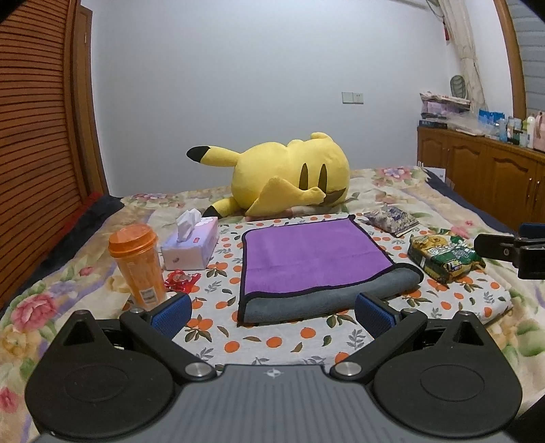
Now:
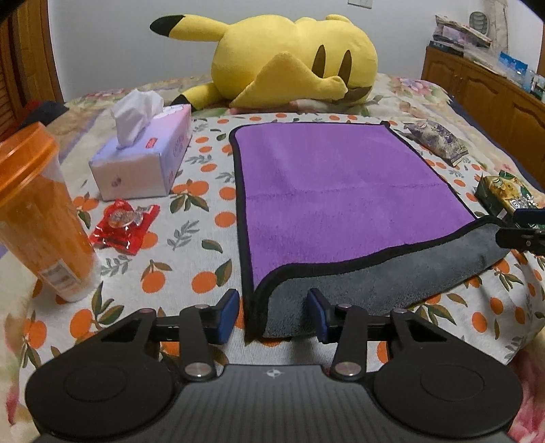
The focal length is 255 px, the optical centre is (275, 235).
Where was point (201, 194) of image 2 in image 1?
[223, 269]
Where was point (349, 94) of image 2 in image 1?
[328, 198]
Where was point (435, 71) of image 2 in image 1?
[427, 148]
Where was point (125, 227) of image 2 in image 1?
[182, 282]
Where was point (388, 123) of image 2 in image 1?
[354, 216]
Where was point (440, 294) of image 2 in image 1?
[348, 309]
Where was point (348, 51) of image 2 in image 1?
[324, 165]
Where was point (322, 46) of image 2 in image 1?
[305, 164]
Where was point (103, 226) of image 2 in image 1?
[169, 281]
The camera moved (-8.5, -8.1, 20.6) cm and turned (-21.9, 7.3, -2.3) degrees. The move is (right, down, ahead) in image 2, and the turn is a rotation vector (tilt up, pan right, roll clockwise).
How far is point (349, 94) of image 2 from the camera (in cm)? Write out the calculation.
In image 1: (328, 198)
Lens distortion: too large to triangulate
Depth ~ 48.6 cm
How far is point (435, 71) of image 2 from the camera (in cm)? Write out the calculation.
In image 1: (427, 148)
Lens distortion: too large to triangulate
Depth ~ 124.2 cm
